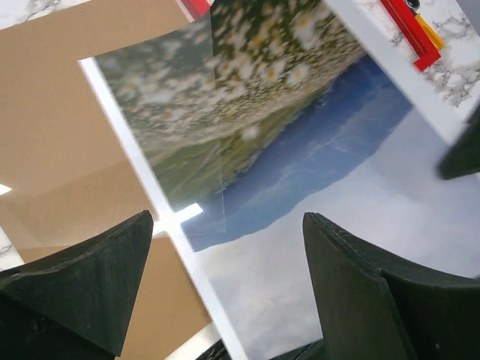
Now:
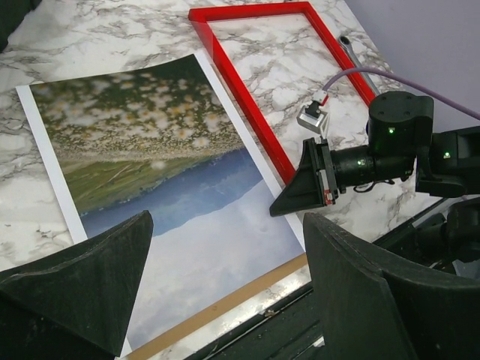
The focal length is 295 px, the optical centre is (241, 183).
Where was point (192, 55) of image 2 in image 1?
out of view
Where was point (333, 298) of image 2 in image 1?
on the gripper
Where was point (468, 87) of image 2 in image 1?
out of view
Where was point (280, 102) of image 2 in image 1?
hidden
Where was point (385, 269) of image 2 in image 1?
on the gripper
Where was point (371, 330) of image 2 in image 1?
on the gripper
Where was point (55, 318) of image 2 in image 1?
on the gripper
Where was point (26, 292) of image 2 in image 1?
on the gripper
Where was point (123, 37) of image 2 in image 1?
out of view
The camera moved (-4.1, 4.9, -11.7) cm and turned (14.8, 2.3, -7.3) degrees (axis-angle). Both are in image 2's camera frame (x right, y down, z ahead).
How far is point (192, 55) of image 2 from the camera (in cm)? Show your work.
Match in image 1: out of view, so can't triangulate
Depth ≈ 55.6 cm
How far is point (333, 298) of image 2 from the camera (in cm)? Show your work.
Match in image 1: it moves with the camera, so can't triangulate
Depth ≈ 11.1 cm
